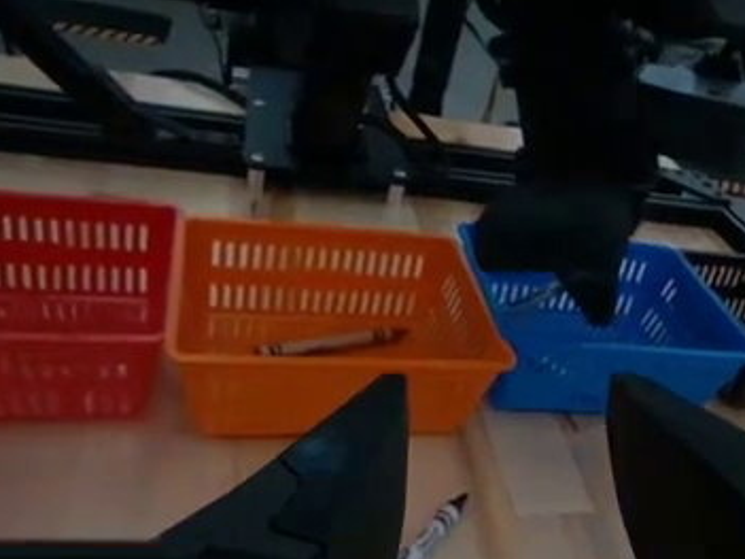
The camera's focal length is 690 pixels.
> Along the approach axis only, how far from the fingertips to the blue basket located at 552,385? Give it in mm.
215 mm
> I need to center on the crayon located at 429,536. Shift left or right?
left
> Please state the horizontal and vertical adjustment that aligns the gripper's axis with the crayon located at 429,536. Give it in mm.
left 15 mm, down 148 mm
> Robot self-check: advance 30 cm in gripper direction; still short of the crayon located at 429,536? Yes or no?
no
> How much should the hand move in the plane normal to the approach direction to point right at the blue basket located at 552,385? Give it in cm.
right 4.7 cm, down 11.7 cm
